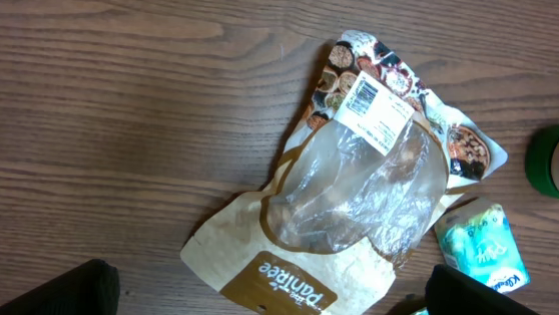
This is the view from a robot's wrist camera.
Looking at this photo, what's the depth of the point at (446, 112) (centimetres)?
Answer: 23.9
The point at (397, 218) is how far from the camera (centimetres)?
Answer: 23.0
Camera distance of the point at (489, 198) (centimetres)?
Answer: 29.1
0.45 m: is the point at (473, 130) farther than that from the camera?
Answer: No.
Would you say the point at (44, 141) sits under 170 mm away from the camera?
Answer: No.
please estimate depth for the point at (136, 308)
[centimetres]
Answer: 25.7
